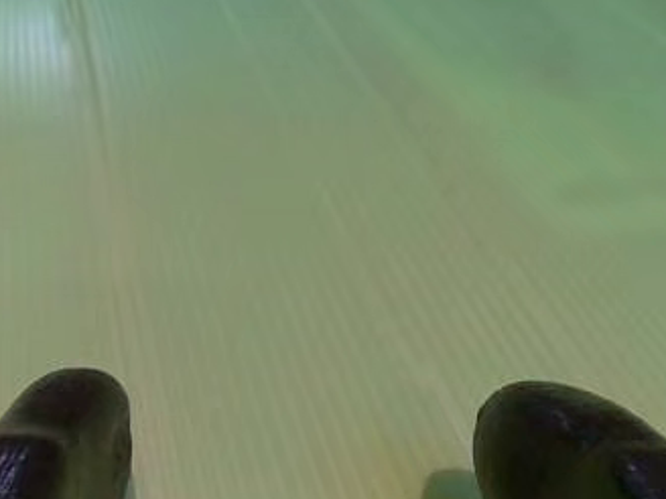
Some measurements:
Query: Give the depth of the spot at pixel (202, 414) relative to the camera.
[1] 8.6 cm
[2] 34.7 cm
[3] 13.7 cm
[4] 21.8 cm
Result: [3] 13.7 cm
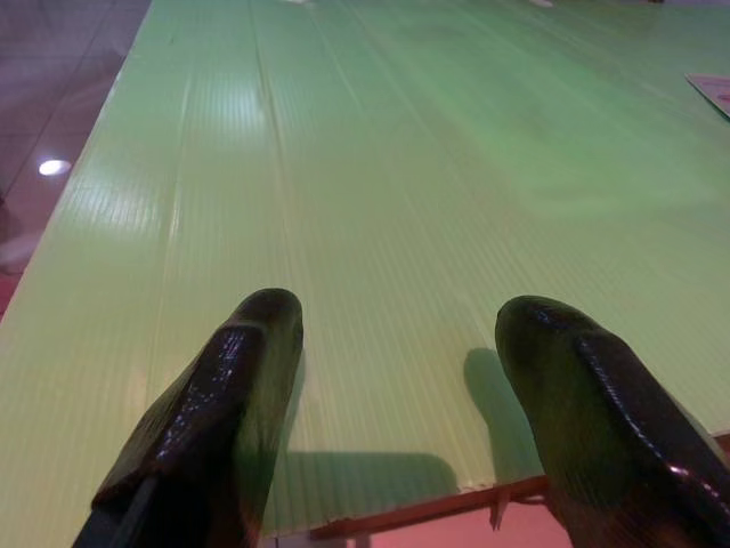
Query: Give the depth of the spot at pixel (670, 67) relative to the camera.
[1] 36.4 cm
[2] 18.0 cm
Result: [1] 36.4 cm
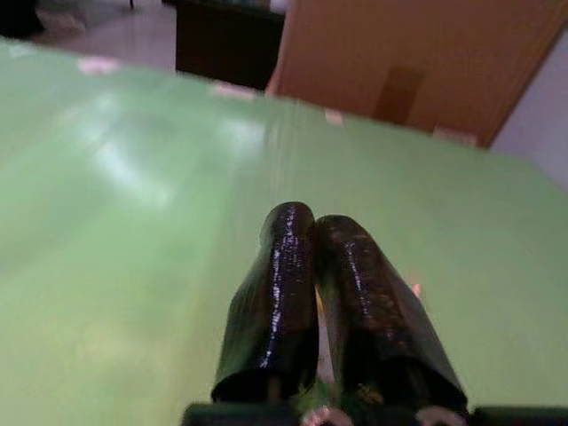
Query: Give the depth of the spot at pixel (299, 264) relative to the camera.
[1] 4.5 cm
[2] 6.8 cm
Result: [2] 6.8 cm
